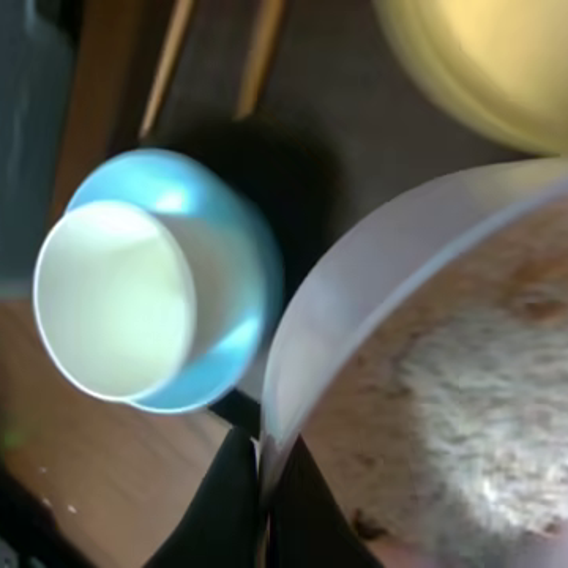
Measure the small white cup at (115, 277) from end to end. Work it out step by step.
Real size ≈ 7.2 cm
Opposite edges: (115, 202), (115, 399)
Size in pixels = 399 − 202 = 197 px
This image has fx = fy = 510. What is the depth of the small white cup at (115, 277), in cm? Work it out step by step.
Depth = focal length × real size / size in pixels = 510 × 7.2 / 197 = 18.6 cm
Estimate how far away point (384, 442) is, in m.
0.131
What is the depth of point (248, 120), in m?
0.247
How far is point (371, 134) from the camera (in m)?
0.220
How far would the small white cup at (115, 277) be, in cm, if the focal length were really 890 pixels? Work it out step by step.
Depth = focal length × real size / size in pixels = 890 × 7.2 / 197 = 32.5 cm
